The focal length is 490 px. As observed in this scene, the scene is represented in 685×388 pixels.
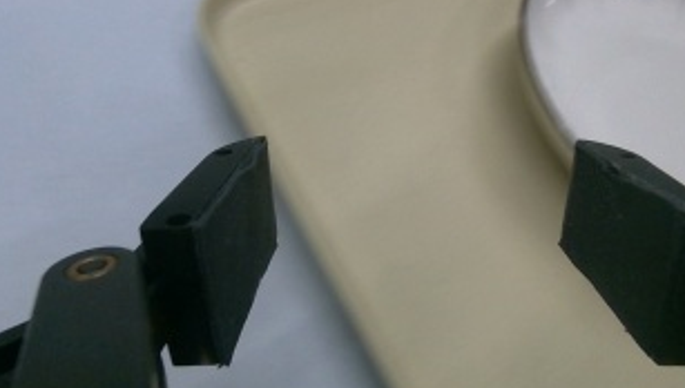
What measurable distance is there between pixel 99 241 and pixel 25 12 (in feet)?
0.365

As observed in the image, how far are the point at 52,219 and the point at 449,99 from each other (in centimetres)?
15.4

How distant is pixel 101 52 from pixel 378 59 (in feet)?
0.366

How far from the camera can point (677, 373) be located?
0.161 meters

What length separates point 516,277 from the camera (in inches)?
6.75

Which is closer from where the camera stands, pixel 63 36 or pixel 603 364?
pixel 603 364

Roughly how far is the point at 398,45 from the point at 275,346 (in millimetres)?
141

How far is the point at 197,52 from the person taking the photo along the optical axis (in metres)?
0.205

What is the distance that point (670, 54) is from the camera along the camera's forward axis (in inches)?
9.51

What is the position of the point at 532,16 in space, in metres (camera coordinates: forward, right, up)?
(0.213, 0.087, 0.081)

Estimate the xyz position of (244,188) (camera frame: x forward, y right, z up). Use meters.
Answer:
(0.093, -0.018, 0.001)

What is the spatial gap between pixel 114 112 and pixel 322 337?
112 millimetres

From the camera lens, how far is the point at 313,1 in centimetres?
22.5

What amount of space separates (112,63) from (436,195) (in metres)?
0.136

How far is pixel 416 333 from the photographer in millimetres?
158

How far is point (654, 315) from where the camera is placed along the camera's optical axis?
0.253ft

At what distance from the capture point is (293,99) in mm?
197

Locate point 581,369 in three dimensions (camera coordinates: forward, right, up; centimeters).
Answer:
(15.8, 8.1, -6.0)

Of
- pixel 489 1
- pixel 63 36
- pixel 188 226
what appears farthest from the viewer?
pixel 489 1

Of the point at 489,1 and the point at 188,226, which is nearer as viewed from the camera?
the point at 188,226

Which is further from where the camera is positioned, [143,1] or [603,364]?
[143,1]

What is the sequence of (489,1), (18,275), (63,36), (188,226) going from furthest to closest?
(489,1)
(63,36)
(18,275)
(188,226)

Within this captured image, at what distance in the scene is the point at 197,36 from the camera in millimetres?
209
